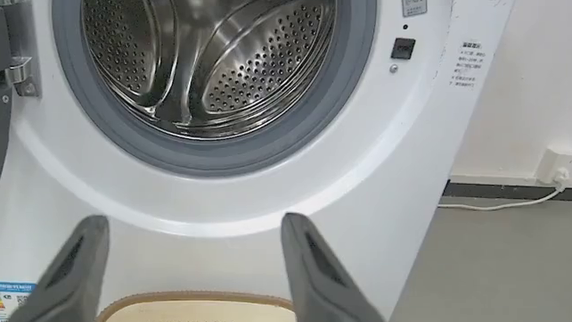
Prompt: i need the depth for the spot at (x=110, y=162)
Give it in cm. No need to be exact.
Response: 50 cm, roughly.

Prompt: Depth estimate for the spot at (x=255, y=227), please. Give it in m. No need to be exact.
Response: Maybe 0.56 m.

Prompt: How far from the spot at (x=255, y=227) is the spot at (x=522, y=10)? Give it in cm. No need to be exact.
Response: Around 87 cm, point to point.

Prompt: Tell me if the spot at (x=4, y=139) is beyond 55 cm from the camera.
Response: no

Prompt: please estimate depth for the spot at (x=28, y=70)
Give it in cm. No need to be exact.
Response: The camera is 43 cm from the spot at (x=28, y=70).

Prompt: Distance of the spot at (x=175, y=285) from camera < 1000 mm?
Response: yes

